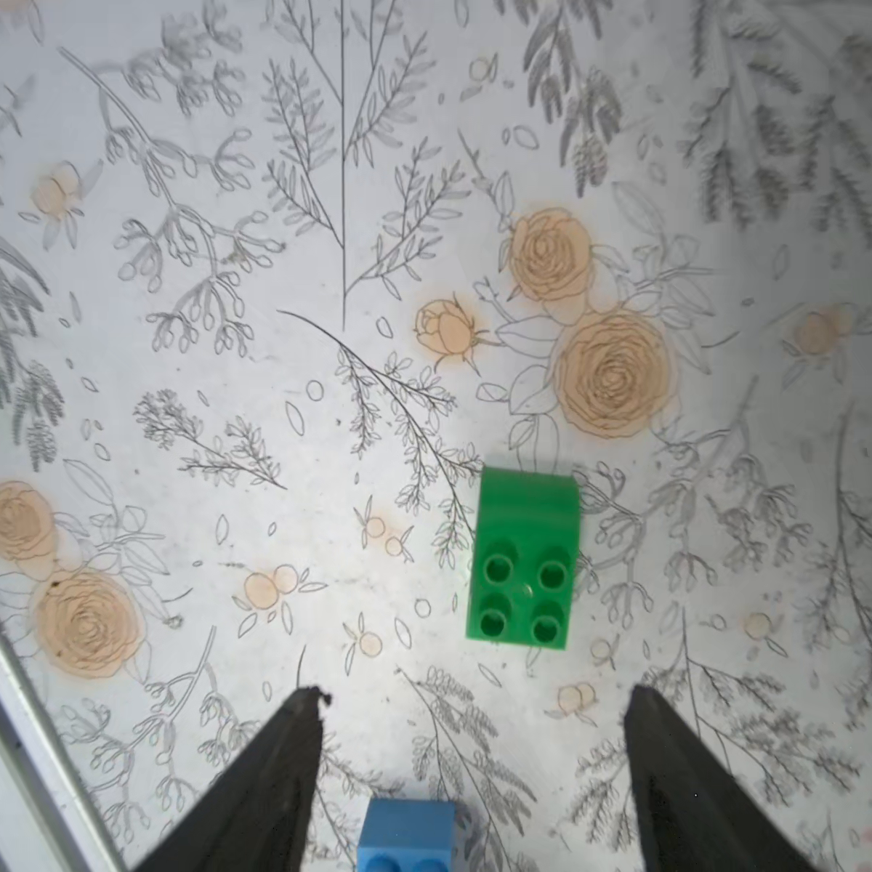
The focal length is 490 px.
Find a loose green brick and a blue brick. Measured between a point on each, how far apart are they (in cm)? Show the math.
Loose green brick: pixel (525, 560), depth ≈ 14.5 cm
Blue brick: pixel (407, 835), depth ≈ 16.8 cm
Offset across the image ≈ 10.1 cm
Depth offset = 16.8 − 14.5 = 2.3 cm
Straight-line distance = √(offset across the image² + depth offset²) = √(10.1² + 2.3²) = 10.4 cm
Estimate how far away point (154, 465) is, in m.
0.168
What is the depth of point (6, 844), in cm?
18.7
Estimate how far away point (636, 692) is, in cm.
9.2
